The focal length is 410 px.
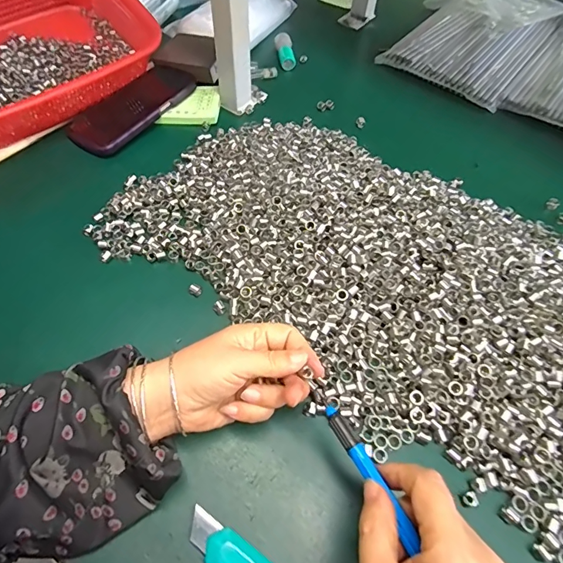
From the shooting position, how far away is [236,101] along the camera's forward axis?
0.524 m

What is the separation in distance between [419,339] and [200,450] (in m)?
0.198

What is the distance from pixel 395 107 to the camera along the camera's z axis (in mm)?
575

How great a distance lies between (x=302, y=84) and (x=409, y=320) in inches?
15.46

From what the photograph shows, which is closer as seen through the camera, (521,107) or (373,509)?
(373,509)

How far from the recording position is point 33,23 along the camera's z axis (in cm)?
55.5

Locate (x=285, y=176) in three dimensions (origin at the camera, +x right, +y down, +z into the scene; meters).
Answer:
(0.004, -0.113, 0.437)

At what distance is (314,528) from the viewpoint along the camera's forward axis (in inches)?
11.37

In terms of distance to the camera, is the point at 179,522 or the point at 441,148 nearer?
the point at 179,522

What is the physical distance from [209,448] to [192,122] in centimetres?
39.2

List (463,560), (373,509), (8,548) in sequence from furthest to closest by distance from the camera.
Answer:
(8,548) → (373,509) → (463,560)

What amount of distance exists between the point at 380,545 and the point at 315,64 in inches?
24.01

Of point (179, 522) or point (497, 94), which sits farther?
point (497, 94)

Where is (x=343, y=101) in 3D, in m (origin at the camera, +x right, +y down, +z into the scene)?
(0.086, -0.250, 0.564)

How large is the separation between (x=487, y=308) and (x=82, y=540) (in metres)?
0.349

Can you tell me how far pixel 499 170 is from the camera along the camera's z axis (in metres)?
0.494

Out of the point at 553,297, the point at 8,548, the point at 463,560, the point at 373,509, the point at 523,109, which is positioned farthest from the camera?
the point at 523,109

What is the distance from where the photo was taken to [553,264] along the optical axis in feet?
1.345

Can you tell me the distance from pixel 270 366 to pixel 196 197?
0.225 metres

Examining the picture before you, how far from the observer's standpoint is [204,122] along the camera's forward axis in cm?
51.5

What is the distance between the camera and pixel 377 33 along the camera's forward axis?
0.680 m

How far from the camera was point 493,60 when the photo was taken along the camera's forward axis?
23.45 inches

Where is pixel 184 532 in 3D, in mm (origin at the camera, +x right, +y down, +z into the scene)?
(-65, 167, 281)
